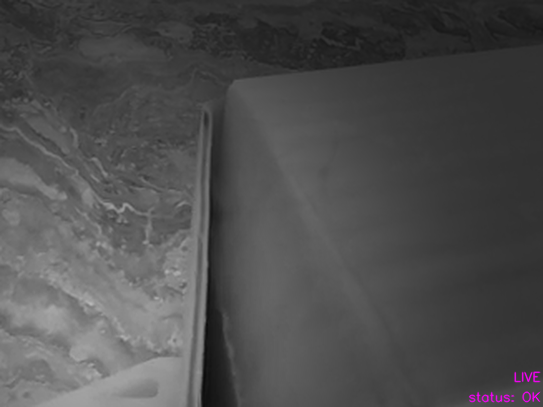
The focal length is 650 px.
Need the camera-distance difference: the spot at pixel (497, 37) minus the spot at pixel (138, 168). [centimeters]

12.8 cm

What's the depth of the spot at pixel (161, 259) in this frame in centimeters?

24.9 cm

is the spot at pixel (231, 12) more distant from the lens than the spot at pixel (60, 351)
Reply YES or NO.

YES

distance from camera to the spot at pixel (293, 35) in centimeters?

32.8 cm

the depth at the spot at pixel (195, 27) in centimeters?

30.6 cm

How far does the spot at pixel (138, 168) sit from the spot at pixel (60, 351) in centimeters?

7.9 cm

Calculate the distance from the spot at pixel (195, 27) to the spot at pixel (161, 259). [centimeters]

12.0 cm

